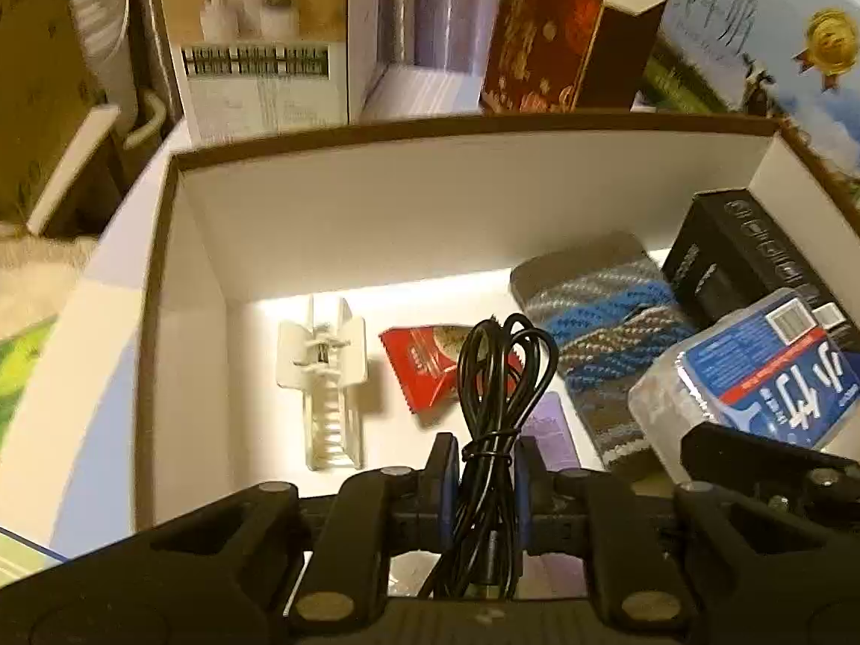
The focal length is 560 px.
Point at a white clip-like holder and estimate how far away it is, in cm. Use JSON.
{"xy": [324, 360], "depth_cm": 24.0}
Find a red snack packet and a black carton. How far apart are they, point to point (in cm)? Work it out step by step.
Red snack packet: pixel (430, 365), depth: about 26.3 cm
Black carton: pixel (743, 263), depth: about 27.0 cm
Difference across the image: about 16.8 cm
Depth difference = 27.0 - 26.3 = 0.7 cm
Distance = sqrt(difference across the image^2 + depth difference^2) = sqrt(16.8^2 + 0.7^2) = 16.8 cm
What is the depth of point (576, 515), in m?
0.097
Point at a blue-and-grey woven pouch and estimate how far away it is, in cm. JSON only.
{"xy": [605, 316], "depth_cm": 29.7}
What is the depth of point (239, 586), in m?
0.061
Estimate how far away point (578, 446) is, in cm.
28.2
